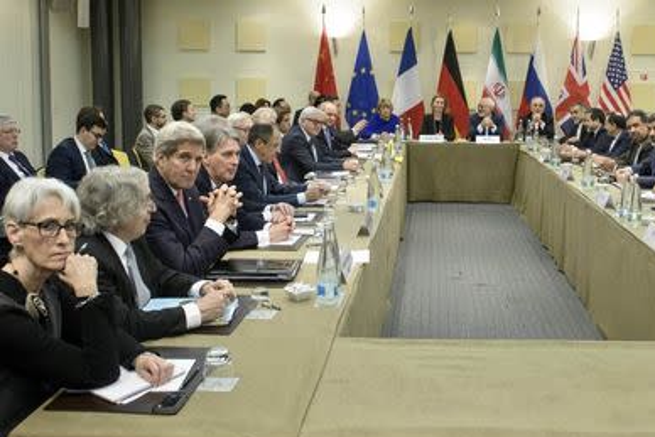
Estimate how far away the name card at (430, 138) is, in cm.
1128.1
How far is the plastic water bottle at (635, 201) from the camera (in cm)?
505.1
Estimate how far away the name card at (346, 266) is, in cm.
338.4
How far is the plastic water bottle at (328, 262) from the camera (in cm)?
303.7
